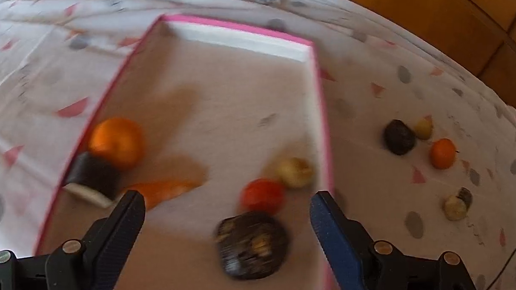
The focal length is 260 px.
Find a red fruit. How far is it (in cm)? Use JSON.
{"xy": [263, 195], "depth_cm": 17.4}
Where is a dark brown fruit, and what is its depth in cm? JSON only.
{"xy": [252, 245], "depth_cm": 14.4}
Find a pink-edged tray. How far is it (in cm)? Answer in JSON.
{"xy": [318, 98], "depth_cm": 23.3}
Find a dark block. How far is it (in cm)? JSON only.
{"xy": [93, 177], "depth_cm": 15.5}
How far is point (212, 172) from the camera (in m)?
0.205
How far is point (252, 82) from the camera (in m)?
0.274
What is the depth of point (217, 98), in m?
0.254
